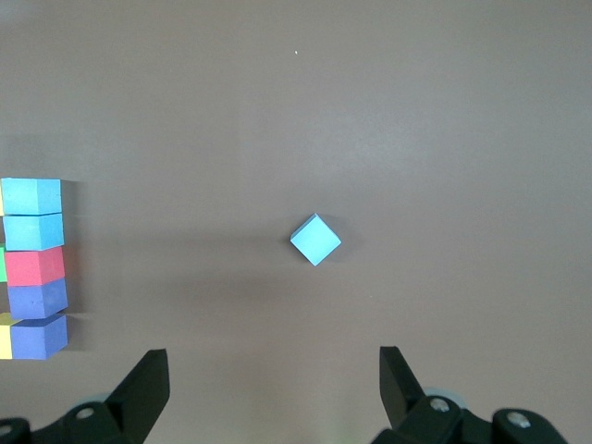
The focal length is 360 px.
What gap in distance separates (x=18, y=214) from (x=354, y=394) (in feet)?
2.240

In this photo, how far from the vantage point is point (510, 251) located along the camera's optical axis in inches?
25.21

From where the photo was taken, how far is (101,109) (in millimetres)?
629

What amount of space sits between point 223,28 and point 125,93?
20.6cm

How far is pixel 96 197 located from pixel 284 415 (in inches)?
21.52

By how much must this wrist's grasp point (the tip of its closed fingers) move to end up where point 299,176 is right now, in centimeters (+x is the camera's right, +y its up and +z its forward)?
(1.2, 14.3, 47.1)

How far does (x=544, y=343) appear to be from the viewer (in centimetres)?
66.2

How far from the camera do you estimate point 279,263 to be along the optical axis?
0.656 m

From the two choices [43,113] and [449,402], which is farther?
[43,113]

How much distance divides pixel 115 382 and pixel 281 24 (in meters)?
0.735

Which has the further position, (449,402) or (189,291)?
(189,291)

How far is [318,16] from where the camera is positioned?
598mm

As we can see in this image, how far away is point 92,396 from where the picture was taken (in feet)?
2.304

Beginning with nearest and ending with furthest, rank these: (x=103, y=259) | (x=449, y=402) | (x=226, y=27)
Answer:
(x=449, y=402) < (x=226, y=27) < (x=103, y=259)

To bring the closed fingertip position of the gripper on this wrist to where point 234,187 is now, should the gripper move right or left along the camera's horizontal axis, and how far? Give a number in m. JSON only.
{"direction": "left", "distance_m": 0.103}

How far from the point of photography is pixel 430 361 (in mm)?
672

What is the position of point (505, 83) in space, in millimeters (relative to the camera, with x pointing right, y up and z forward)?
(352, 238, 603)

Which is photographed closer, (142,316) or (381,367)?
(381,367)

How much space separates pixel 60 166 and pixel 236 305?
0.409 meters

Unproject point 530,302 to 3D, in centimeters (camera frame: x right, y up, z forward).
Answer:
(42.7, -14.4, 65.2)

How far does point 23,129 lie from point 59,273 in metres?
0.268

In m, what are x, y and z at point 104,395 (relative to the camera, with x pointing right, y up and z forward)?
(-0.371, -0.330, 0.680)

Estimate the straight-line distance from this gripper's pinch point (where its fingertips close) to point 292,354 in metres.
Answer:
0.549

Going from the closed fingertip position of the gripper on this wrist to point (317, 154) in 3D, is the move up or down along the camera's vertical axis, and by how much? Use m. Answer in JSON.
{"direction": "up", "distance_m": 0.180}

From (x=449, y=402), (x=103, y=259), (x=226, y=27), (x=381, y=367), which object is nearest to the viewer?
(x=449, y=402)

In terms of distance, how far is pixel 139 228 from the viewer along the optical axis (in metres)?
0.655

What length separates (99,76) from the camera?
622mm
